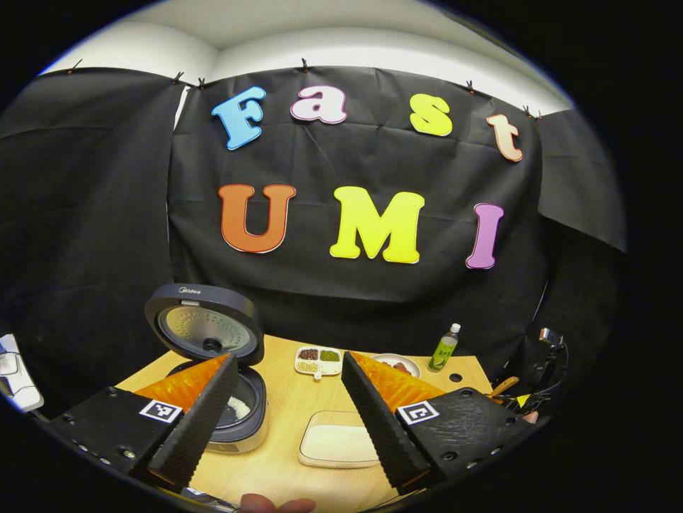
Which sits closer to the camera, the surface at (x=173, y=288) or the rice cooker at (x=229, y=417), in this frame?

the surface at (x=173, y=288)

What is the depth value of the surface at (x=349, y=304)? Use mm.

848 millimeters

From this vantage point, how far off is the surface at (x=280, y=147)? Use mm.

763 millimeters

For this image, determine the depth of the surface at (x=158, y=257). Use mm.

731 millimeters

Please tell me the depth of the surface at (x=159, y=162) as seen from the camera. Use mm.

656 millimeters

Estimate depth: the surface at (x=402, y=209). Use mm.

784 millimeters

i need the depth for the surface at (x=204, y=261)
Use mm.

829 millimeters

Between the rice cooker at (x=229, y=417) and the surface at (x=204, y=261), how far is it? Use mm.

728 millimeters

